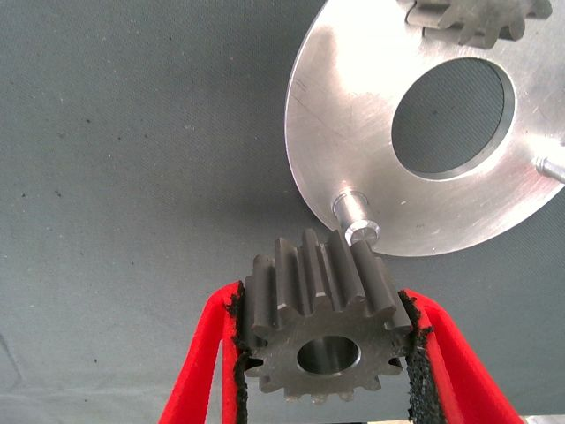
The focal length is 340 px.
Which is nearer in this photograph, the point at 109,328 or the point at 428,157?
the point at 428,157

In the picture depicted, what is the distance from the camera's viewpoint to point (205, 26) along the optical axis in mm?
121

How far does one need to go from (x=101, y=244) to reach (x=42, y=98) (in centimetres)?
6.9

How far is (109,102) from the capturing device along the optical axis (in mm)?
132

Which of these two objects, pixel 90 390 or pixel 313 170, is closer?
pixel 313 170

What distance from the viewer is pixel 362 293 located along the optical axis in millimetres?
73

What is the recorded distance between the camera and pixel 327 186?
14.9cm

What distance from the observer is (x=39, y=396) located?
224mm

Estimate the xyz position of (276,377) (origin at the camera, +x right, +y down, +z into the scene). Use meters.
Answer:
(-0.003, 0.041, 0.086)

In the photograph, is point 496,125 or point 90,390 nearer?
point 496,125

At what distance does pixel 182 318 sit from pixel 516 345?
0.718 ft

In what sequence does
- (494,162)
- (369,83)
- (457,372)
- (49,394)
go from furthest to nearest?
(49,394)
(494,162)
(369,83)
(457,372)

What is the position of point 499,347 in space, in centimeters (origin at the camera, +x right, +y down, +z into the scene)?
(14.2, 8.9, 22.8)

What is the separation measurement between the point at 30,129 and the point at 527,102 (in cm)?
20.0

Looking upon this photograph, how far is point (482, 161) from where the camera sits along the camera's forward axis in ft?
0.490

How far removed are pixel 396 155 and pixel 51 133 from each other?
14.3 centimetres

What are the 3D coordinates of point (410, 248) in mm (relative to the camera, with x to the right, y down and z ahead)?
(60, 16, 169)

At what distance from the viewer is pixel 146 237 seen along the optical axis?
0.165 m

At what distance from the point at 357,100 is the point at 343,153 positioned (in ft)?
0.070

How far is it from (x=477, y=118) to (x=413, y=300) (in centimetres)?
10.1

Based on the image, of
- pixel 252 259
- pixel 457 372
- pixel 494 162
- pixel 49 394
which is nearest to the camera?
pixel 457 372

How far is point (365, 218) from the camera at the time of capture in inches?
5.19

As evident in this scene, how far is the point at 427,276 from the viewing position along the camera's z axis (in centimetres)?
19.0
